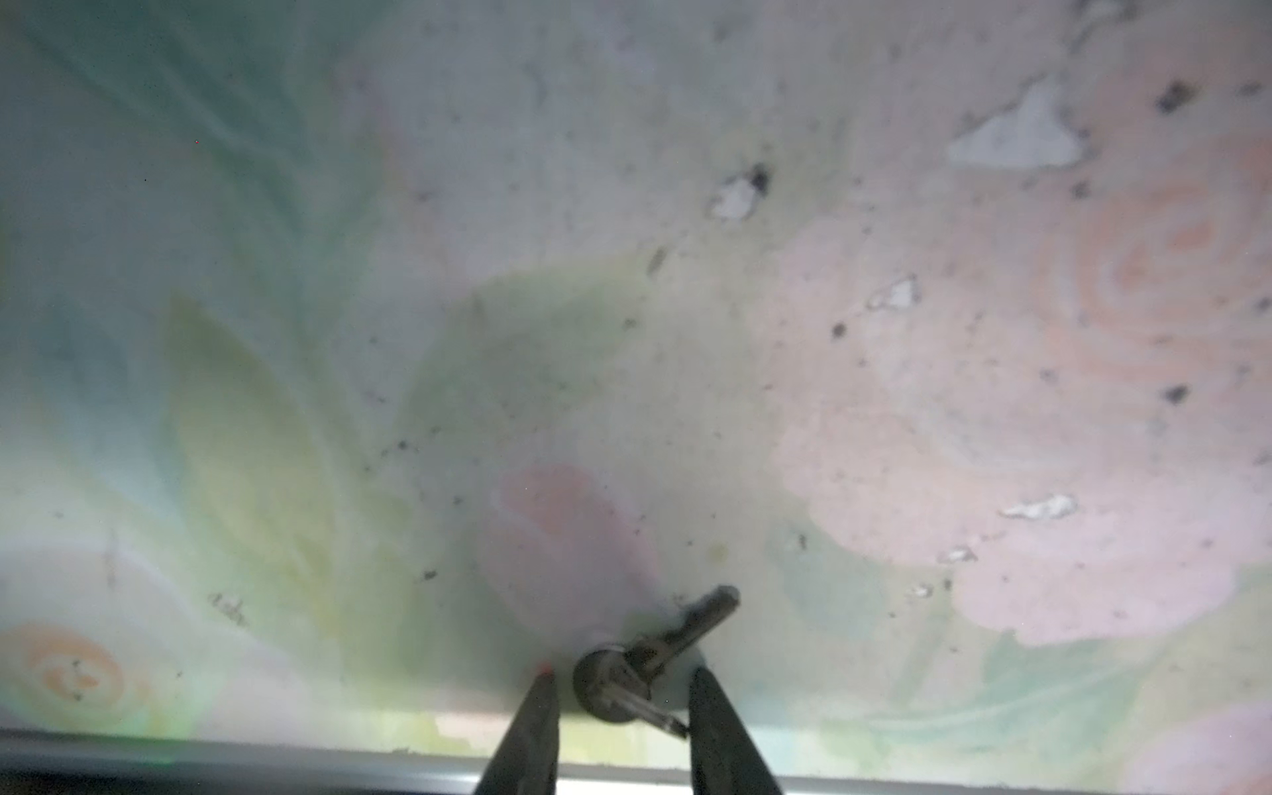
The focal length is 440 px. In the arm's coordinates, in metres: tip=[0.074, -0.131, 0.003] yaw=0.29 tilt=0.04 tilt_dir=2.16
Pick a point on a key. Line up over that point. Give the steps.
Key: at (690, 625)
Where the gripper would land: (614, 693)
Error right in the image: about 0.015 m
Error up in the image: about 0.016 m
Image right, in the arm's axes = (cos(yaw), sin(yaw)) = (cos(0.29), sin(0.29)) = (0.958, 0.286)
Image up, in the arm's axes = (-sin(yaw), cos(yaw)) = (-0.286, 0.958)
Move = error right * image right + error up * image up = 0.015 * (0.958, 0.286) + 0.016 * (-0.286, 0.958) = (0.010, 0.020) m
Target = tip + move = (0.074, -0.131) + (0.010, 0.020) = (0.084, -0.111) m
Distance to move = sqrt(0.010^2 + 0.020^2) = 0.022 m
Already lined up (within 0.02 m)? 0.022 >= 0.02, so no
